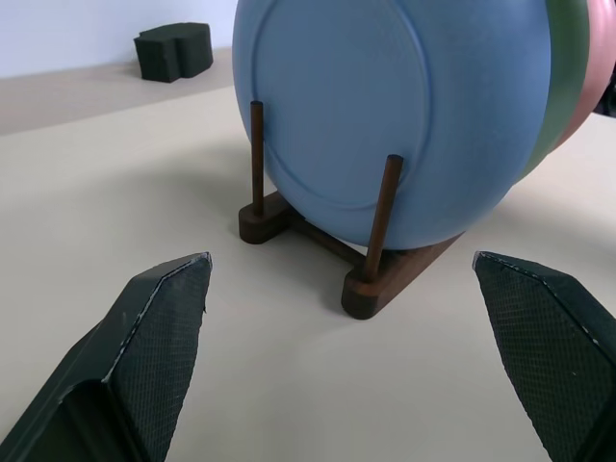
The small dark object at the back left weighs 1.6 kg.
Question: What's the distance from my viewpoint to the spot at pixel <324, 294>? Tell me briefly.
Answer: 22.9 cm from the camera.

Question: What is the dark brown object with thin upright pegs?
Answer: It is a rack holding plates upright.

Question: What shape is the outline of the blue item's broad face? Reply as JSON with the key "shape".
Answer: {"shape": "round"}

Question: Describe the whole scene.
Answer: A blue, a green and a pink plate stand on edge in a dark brown rack on a pale table. A small dark object sits in the background at the upper left. Two dark, textured gripper fingers reach in from the lower corners.

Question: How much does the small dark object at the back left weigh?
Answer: 1.6 kg

